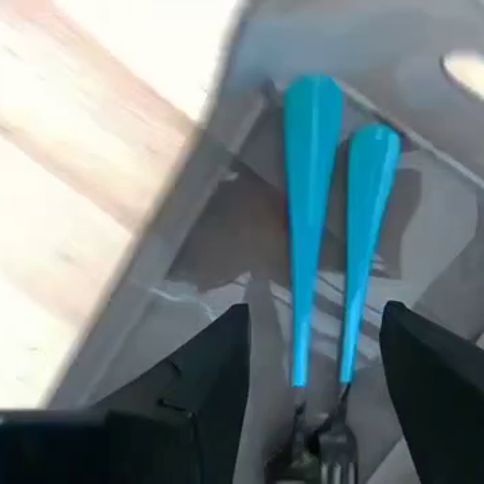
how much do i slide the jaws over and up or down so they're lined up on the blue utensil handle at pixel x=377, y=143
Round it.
0.02 m to the right, 0.04 m up
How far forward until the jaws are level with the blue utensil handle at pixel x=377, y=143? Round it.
0.06 m
